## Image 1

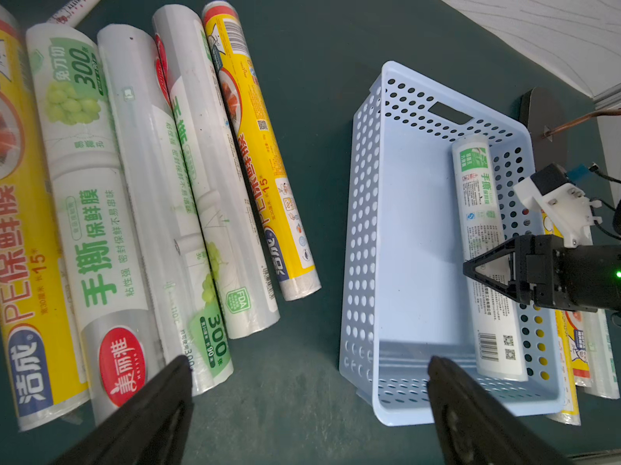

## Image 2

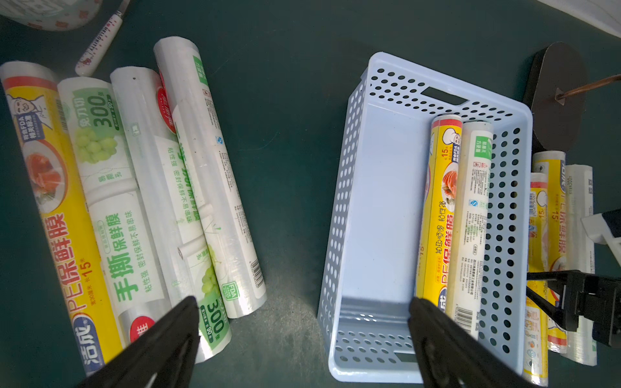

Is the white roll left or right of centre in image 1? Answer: left
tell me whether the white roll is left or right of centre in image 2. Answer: left
